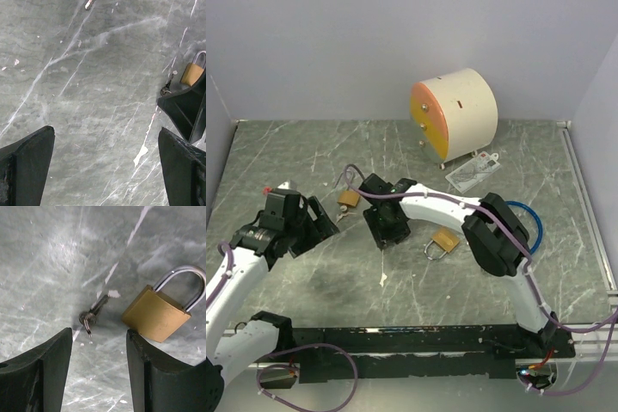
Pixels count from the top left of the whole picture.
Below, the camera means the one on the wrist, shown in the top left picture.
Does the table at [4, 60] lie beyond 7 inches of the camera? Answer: yes
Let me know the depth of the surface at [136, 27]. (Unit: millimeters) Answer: Close to 256 millimeters.
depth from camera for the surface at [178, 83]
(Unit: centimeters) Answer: I'd say 31.0 centimeters.
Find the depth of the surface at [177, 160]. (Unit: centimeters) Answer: 10.1 centimeters, roughly.
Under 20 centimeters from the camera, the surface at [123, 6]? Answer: no
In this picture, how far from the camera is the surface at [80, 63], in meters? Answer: Looks like 0.241 meters.
